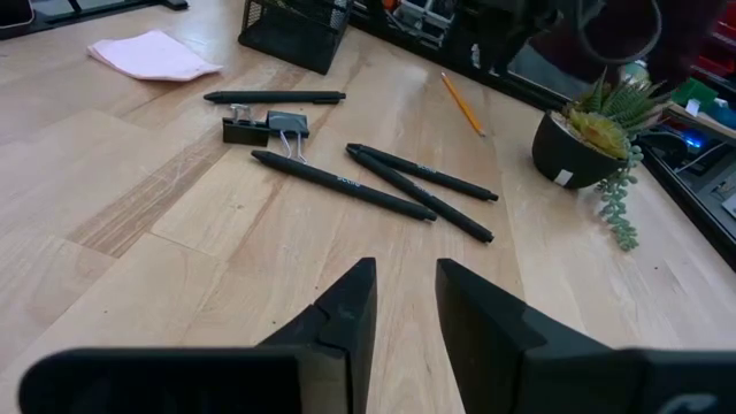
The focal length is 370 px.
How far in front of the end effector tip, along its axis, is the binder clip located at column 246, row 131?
roughly 18.3 cm
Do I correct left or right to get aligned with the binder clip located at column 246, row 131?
left
